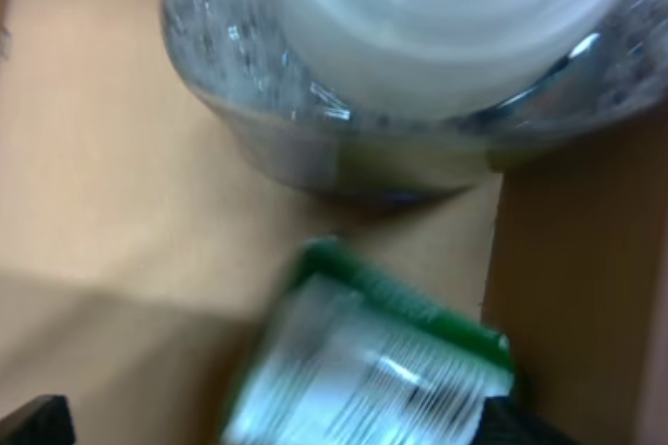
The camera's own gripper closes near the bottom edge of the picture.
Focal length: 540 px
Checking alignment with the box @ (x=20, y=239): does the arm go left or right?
left
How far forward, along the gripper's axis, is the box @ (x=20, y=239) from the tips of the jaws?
4.1 in
